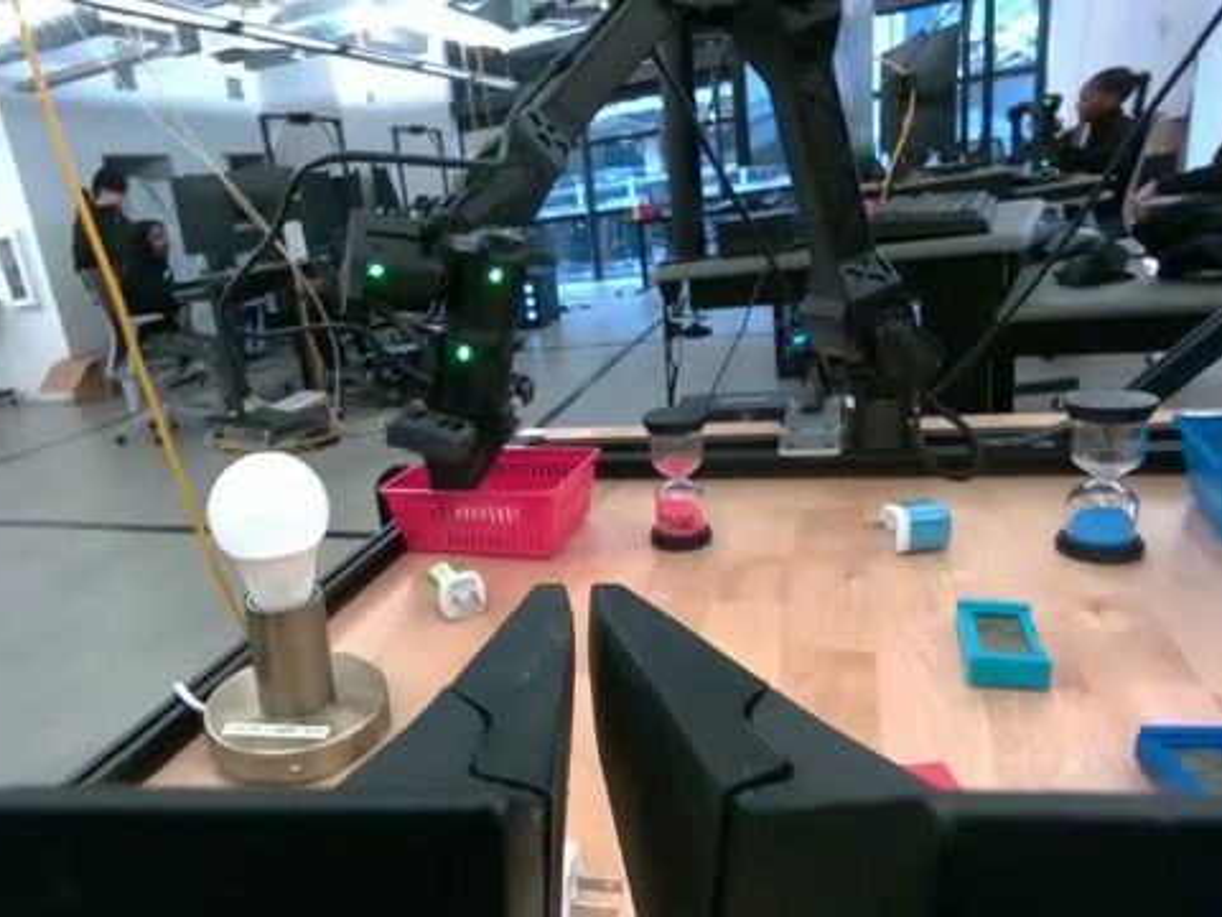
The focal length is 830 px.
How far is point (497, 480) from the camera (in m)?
0.734
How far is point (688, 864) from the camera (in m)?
0.068
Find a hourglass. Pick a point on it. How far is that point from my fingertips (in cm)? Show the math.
Where the fingertips would meet: at (571, 611), depth ≈ 11.0 cm
Hourglass: at (1108, 416), depth ≈ 48.3 cm
Forward = object depth − fingertip depth = 48.3 − 11.0 = 37.3 cm
Right of the fingertips ≈ 35.3 cm
Down from the fingertips ≈ -4.9 cm
Distance = √(forward² + right² + down²) = √(37.3² + 35.3² + (-4.9)²) = 51.6 cm
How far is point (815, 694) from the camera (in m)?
0.419
